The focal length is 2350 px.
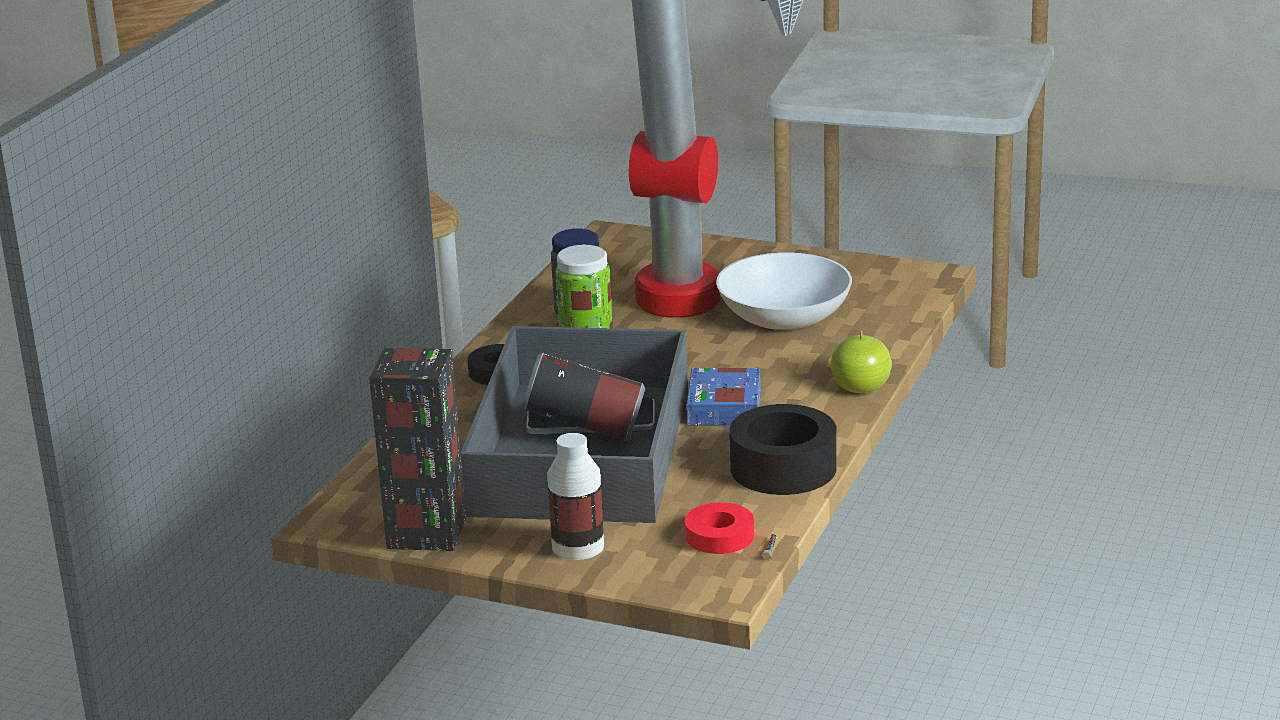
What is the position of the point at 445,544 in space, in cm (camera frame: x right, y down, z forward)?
(-19.8, 18.7, 238.7)

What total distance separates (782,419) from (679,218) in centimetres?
38.4

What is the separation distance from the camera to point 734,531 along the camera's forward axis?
2.37 metres

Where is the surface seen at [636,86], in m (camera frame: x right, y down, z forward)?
(-0.008, -0.587, 5.046)

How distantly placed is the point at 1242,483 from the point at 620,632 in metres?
1.04

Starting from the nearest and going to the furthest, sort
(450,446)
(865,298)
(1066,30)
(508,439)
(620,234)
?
1. (450,446)
2. (508,439)
3. (865,298)
4. (620,234)
5. (1066,30)

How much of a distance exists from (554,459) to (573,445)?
8.6 cm

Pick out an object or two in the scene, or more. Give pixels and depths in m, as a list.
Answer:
- bottle (575, 500): 2.334 m

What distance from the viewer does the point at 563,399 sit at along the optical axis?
253.2 centimetres

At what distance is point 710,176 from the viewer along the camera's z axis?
2.82 metres

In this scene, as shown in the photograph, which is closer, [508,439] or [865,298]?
[508,439]

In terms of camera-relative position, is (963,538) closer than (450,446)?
No

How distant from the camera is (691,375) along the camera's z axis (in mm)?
2658

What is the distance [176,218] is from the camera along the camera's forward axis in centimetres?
264.0

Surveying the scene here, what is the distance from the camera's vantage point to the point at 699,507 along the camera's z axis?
241.1 centimetres

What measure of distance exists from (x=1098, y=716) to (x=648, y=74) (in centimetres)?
110.2

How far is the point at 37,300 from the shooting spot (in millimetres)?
2414

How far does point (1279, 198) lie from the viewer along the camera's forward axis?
184.70 inches
